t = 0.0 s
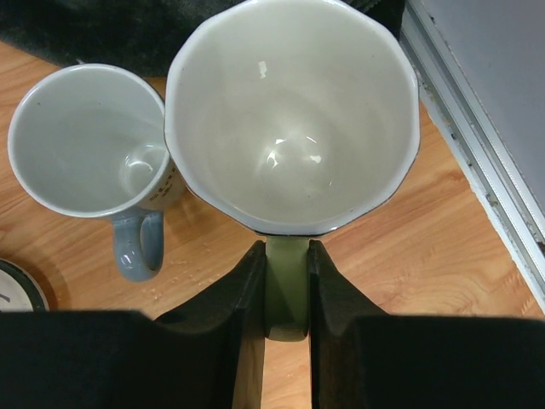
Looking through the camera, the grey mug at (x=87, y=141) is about 205mm away.
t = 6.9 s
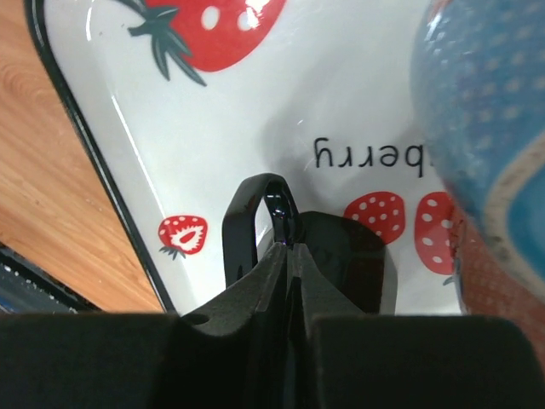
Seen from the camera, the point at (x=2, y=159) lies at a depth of 265mm.
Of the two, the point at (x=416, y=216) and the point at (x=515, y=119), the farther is the point at (x=416, y=216).
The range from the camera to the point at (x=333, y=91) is 158mm.
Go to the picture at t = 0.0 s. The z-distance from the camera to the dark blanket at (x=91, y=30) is 228mm.
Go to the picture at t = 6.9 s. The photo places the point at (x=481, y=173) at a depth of 59mm.
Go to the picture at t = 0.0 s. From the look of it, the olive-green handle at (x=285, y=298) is 120mm from the camera.
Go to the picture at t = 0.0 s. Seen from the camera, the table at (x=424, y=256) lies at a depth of 245mm.
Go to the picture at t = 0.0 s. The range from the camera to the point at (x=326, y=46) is 125mm.
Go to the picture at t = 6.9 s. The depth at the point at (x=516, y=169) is 52mm.
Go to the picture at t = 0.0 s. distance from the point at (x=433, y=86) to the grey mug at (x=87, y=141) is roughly 244mm
